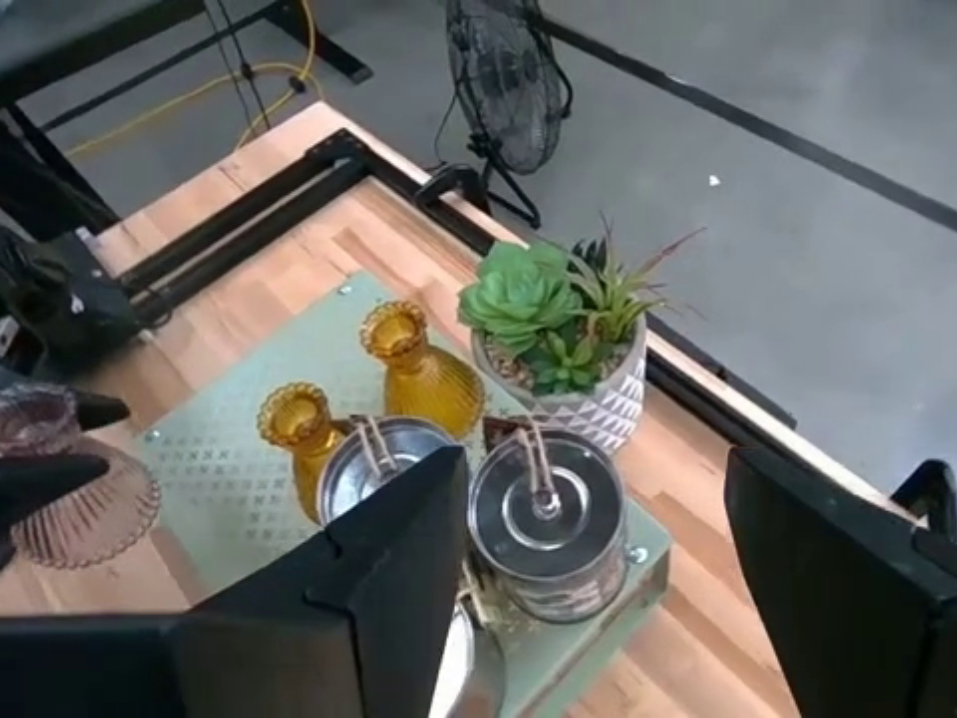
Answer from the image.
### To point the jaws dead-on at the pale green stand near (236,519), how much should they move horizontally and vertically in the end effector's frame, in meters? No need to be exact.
left 0.21 m and down 0.19 m

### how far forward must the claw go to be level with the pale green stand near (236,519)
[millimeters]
around 255 mm

